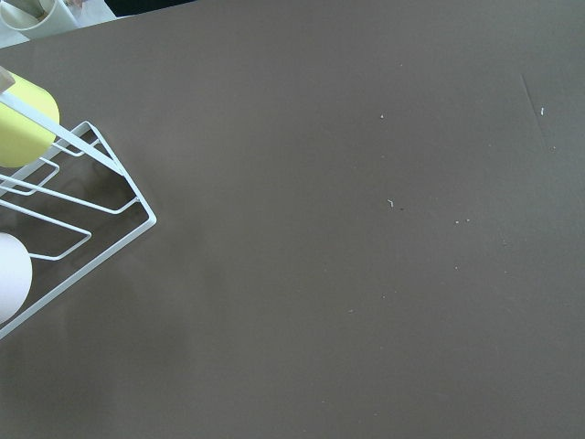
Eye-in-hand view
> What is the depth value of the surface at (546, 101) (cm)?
About 40.0 cm from the camera.
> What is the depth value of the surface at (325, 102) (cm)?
About 42.6 cm from the camera.
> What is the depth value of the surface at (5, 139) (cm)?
About 32.9 cm from the camera.
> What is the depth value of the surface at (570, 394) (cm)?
About 34.6 cm from the camera.
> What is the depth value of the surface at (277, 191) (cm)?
About 41.2 cm from the camera.
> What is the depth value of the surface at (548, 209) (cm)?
About 37.9 cm from the camera.
